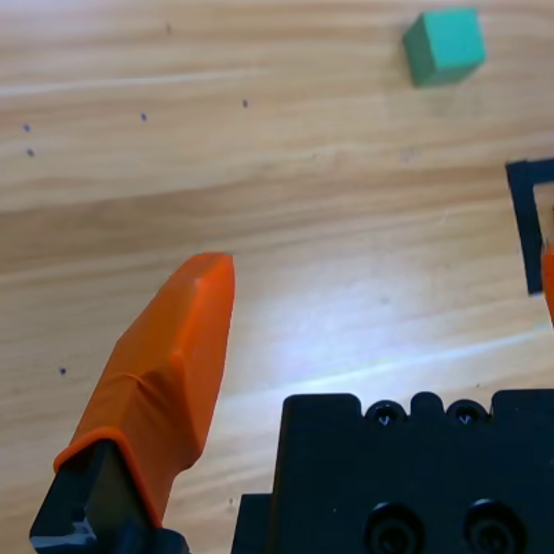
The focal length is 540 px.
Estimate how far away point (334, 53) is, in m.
0.39
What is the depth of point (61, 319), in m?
0.33
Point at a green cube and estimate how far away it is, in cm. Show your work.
Position in the image: (444, 40)
Opposite edges: (407, 53), (482, 38)
Size in pixels = sqrt((482 - 407)^2 + (53 - 38)^2) = 76 px
Physical size: about 5.3 cm
Distance from the camera = focal length * physical size / size in pixels = 540 * 5.3 / 76 = 37.7 cm
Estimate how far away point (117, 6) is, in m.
0.36
